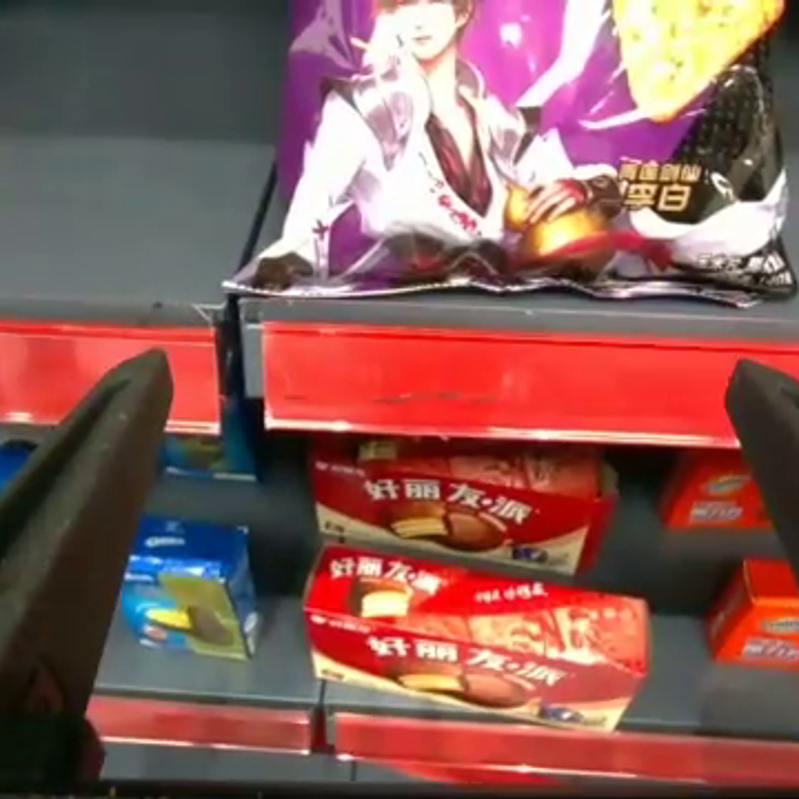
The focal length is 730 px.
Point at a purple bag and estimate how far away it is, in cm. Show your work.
Location: (531, 145)
Edges: (278, 153), (780, 153)
Apparent size = 780 - 278 = 502 px
Real size ≈ 15.6 cm
Depth = focal length * real size / apparent size = 730 * 15.6 / 502 = 22.7 cm
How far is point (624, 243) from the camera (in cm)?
22.6
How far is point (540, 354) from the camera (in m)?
0.247
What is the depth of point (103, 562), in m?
0.092
